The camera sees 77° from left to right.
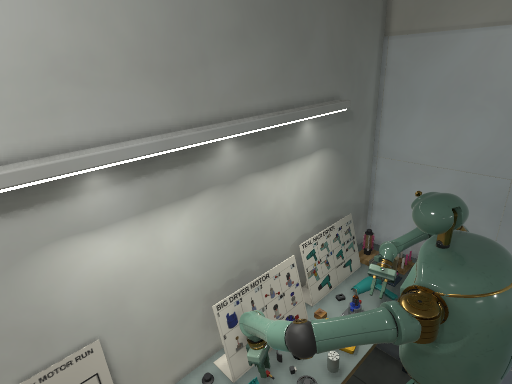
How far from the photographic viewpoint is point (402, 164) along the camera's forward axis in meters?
1.678

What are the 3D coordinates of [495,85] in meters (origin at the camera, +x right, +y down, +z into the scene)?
(0.974, -0.433, 1.306)

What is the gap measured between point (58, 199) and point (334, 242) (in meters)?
1.202

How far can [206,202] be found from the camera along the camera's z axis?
104.6 cm

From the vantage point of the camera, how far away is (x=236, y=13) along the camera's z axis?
0.954 m

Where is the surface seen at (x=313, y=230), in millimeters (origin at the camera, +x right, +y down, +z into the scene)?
(276, 185, 1542)

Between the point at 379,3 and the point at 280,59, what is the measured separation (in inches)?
28.09

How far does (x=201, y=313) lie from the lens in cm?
115.2

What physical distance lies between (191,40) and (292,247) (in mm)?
944

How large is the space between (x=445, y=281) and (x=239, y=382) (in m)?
0.763

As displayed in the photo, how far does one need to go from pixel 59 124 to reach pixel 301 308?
43.74 inches

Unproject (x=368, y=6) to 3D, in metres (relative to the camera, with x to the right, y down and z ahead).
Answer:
(0.495, -0.817, 1.415)

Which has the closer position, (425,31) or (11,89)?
(11,89)

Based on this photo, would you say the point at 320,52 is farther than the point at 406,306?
Yes

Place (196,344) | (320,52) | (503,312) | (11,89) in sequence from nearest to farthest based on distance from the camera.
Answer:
(11,89)
(503,312)
(196,344)
(320,52)

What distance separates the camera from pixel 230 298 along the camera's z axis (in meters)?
1.122

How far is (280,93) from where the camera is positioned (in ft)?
3.816

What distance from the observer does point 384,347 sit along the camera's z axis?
2.123 m

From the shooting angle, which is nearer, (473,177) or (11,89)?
(11,89)

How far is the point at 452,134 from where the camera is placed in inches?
57.86

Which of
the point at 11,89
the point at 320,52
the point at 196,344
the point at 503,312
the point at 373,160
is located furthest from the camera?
the point at 373,160

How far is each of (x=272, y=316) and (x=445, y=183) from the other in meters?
1.045

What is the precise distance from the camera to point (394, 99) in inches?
63.43
